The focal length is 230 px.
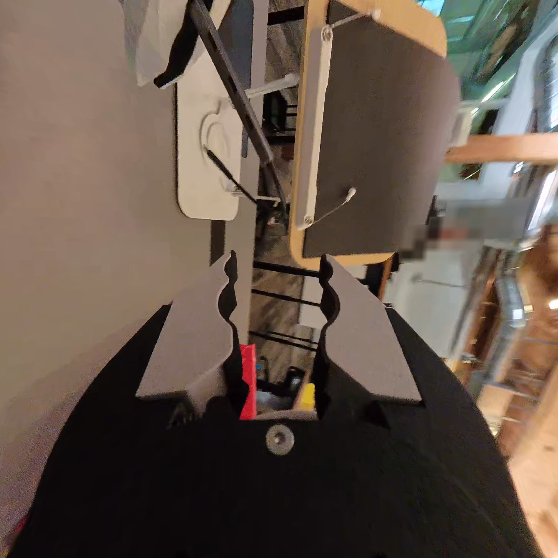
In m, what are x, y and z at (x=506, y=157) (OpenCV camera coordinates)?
(1.943, -1.036, 2.003)

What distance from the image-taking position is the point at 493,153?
79.26 inches

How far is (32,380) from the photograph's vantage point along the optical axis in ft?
0.67

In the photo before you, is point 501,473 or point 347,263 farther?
point 347,263

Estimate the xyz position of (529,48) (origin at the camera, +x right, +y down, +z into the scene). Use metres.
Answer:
(2.856, -2.624, 2.671)

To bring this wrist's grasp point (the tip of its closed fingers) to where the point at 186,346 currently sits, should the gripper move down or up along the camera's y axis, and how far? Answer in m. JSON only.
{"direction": "down", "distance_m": 0.037}

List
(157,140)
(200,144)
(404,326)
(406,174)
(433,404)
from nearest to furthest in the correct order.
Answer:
(433,404) → (404,326) → (157,140) → (200,144) → (406,174)

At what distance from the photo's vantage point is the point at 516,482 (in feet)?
8.53

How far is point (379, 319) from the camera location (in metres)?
0.09

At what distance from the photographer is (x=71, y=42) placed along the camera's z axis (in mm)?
191

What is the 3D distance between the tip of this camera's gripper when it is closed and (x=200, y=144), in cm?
28.6

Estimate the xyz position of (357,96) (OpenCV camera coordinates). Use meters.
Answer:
(0.101, -0.233, 0.300)

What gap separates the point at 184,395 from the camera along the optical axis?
0.06 meters

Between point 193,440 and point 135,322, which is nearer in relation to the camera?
point 193,440

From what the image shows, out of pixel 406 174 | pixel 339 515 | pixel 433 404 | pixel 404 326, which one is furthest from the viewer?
pixel 406 174

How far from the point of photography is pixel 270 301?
3.15 meters

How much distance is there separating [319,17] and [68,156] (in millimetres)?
293

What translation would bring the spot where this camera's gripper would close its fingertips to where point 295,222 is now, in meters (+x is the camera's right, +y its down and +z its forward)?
(0.023, -0.063, 0.172)

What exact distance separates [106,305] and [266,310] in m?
2.84

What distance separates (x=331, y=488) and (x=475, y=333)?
4.63 meters

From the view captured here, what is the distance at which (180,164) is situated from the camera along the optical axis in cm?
31.4

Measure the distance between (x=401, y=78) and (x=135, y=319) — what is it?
0.47m

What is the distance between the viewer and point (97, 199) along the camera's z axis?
0.747 ft

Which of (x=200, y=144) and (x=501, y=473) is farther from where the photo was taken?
(x=200, y=144)

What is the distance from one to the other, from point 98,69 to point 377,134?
1.075 ft

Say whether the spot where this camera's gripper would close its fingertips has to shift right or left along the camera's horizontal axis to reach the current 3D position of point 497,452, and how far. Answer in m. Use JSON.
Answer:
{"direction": "right", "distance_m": 0.048}

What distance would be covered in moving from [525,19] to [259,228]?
4579 millimetres
